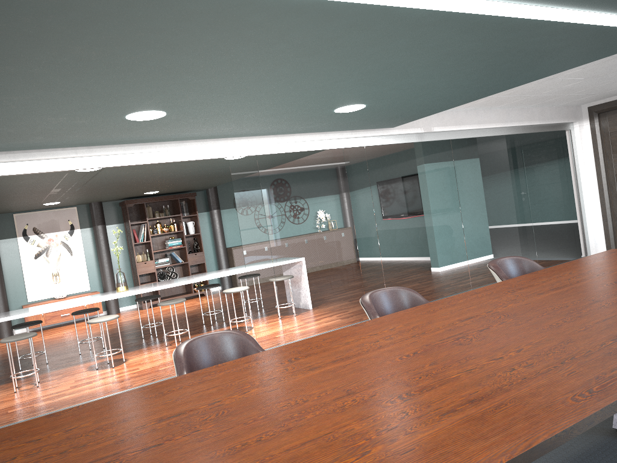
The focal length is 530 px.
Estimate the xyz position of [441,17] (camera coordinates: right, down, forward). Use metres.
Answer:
(0.58, -0.94, 2.34)

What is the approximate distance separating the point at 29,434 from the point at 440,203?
5.11 metres

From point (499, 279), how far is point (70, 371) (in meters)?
4.46

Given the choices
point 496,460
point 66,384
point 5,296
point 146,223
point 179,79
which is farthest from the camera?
point 146,223

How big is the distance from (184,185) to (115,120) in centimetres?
563

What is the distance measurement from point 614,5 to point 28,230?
30.0 feet

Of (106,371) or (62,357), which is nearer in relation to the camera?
(106,371)

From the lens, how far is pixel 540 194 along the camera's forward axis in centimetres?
706

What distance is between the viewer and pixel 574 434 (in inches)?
48.2

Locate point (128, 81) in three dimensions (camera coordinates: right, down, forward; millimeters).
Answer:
(-869, -723, 2581)

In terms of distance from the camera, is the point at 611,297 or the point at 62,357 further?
the point at 62,357

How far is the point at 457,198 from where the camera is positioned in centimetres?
627

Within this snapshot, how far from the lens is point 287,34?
225 centimetres

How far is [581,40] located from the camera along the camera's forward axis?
10.3 feet

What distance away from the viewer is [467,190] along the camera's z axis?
6.36m

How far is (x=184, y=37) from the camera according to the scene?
2.10m

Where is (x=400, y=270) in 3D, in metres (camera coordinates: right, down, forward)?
(1.00, 0.43, 5.78)

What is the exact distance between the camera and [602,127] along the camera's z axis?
731 cm

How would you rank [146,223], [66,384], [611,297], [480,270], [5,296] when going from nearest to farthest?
1. [611,297]
2. [66,384]
3. [480,270]
4. [5,296]
5. [146,223]

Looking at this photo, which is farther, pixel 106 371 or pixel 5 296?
pixel 5 296

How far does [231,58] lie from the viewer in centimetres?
247

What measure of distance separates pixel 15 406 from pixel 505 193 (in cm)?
577

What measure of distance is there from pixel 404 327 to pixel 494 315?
1.31 ft
